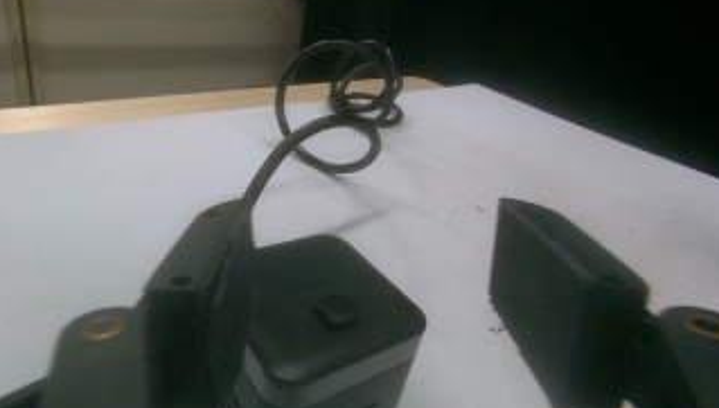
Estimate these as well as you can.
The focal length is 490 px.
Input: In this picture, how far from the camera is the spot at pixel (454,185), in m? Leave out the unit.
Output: 0.398
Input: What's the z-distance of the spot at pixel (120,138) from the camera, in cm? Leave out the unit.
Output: 34.9
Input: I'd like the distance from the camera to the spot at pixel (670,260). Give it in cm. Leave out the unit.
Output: 36.5
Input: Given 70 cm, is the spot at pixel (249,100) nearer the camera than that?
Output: yes
